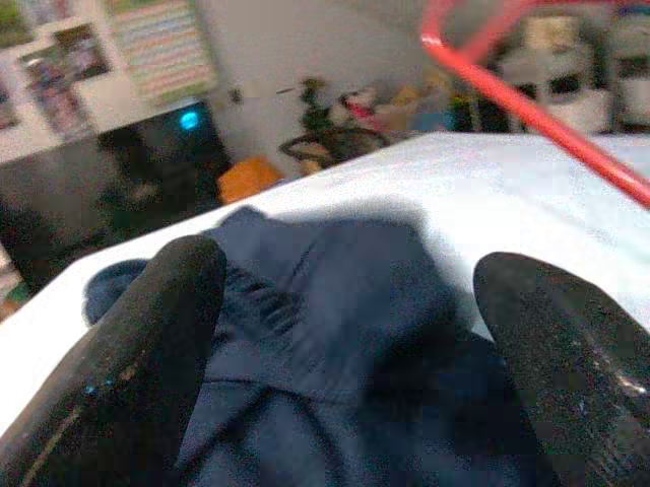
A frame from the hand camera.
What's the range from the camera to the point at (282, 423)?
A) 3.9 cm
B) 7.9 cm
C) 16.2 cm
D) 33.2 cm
C)
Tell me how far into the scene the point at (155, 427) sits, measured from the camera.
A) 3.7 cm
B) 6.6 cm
B)
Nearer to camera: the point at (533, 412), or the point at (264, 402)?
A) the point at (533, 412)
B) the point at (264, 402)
A)
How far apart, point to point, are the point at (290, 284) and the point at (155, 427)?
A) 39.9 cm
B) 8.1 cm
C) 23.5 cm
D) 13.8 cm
D)
